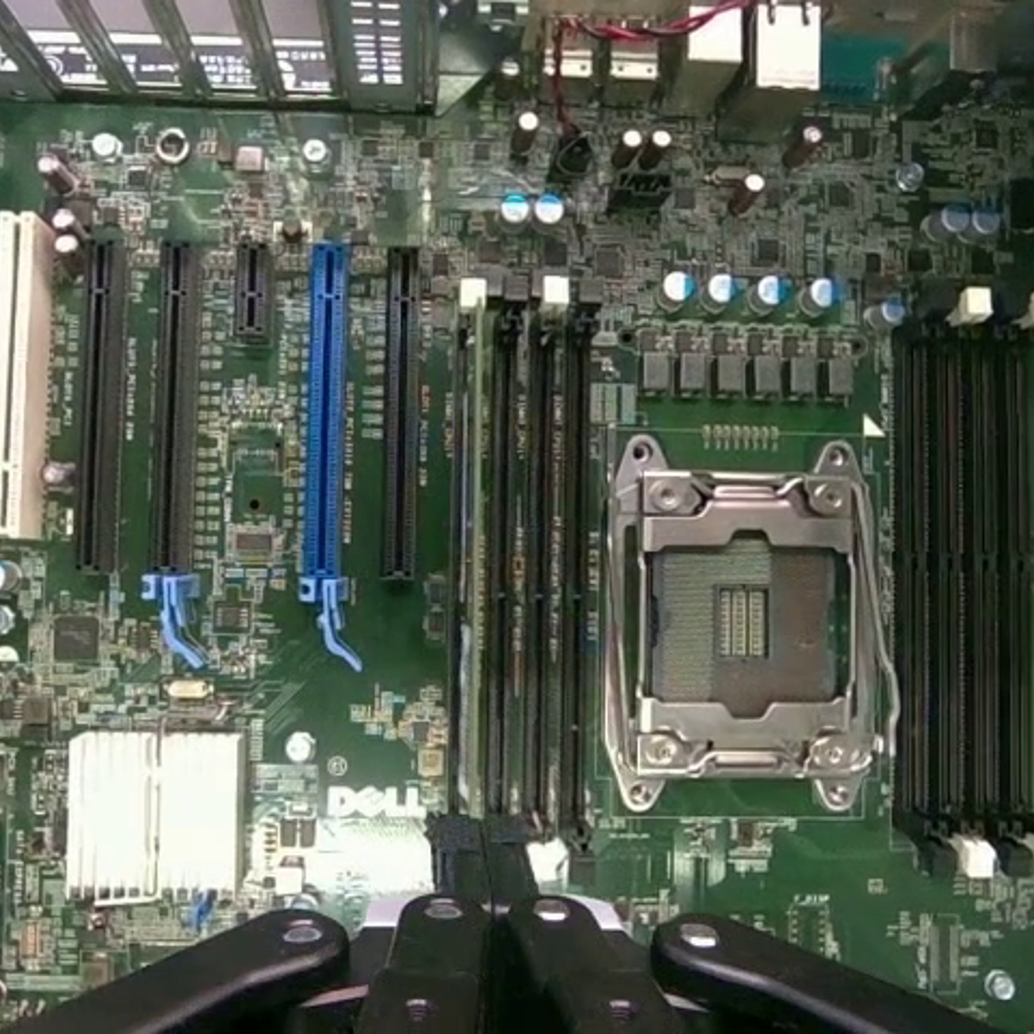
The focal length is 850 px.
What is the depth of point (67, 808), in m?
0.228
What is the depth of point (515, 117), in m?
0.241
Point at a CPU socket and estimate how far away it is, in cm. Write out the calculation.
Position in the image: (748, 668)
Endpoints: (748, 474), (748, 776)
Size in the image = 776 − 474 = 302 px
Physical size ≈ 8.3 cm
Depth = focal length × physical size ÷ size in the image = 850 × 8.3 ÷ 302 = 23.4 cm
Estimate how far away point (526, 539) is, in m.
0.234
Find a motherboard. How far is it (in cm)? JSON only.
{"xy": [556, 464], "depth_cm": 23.5}
